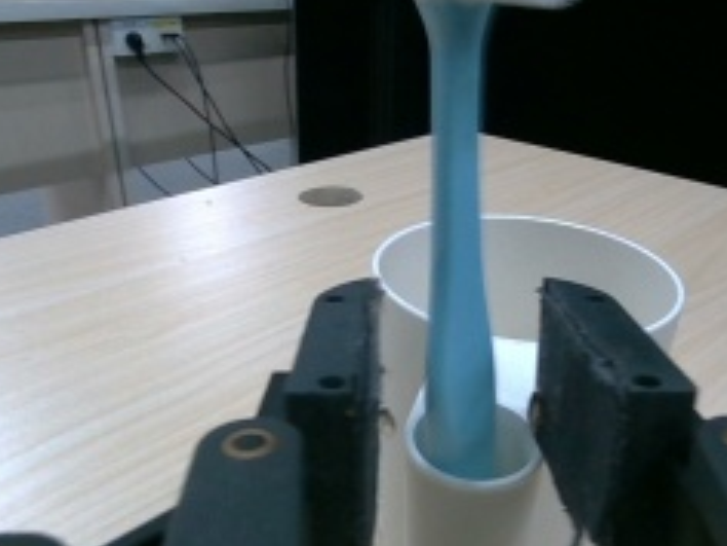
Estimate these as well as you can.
<question>Estimate depth: the white tube holder seen at [454, 532].</question>
<answer>8.4 cm from the camera.</answer>
<question>distance camera the spot at [84, 316]</question>
<answer>The depth is 34.4 cm.</answer>
<question>Camera-wise, the spot at [87, 516] or the spot at [377, 235], which is closer?</question>
<answer>the spot at [87, 516]</answer>
<question>How much distance lies between the spot at [546, 177] and the white tube holder seen at [454, 532], point to point?</question>
<answer>Just about 50.2 cm.</answer>
<question>As seen in the photo, which lies farther from the camera: the spot at [177, 235] or the spot at [546, 177]?</question>
<answer>The spot at [546, 177] lies farther out.</answer>
<question>how far the spot at [177, 235] from the spot at [377, 235]</question>
<answer>Straight line: 12.9 cm.</answer>
